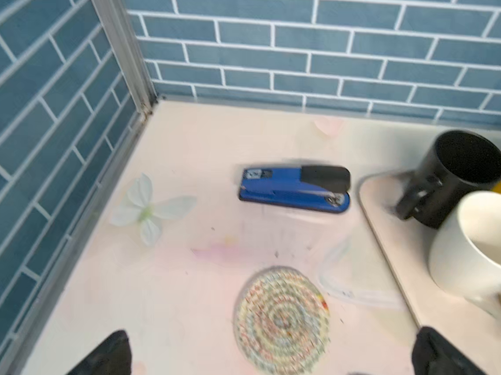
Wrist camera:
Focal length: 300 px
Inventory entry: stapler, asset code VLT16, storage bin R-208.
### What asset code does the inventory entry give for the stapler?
The stapler's asset code is VLT16.

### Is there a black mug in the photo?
Yes, there is.

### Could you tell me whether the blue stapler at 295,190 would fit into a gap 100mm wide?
yes

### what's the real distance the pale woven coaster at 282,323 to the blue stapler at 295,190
150mm

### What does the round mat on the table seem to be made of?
Woven or coiled cord

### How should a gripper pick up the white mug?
Grip it gently but firmly by its sides and keep it upright so it doesn't tip or chip.

